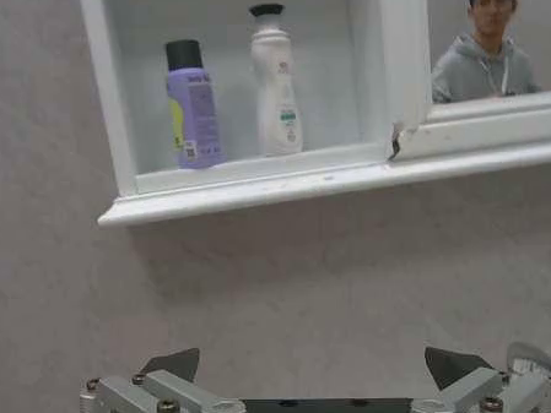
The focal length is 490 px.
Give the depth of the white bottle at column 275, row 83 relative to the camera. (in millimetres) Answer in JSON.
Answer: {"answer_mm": 481}
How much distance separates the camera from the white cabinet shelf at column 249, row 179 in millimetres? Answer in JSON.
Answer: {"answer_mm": 483}
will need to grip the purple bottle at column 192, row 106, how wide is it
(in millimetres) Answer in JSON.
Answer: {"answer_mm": 41}
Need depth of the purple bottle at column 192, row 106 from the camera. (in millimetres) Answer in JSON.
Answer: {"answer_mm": 467}
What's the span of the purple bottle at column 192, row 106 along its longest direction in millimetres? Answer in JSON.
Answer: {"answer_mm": 122}
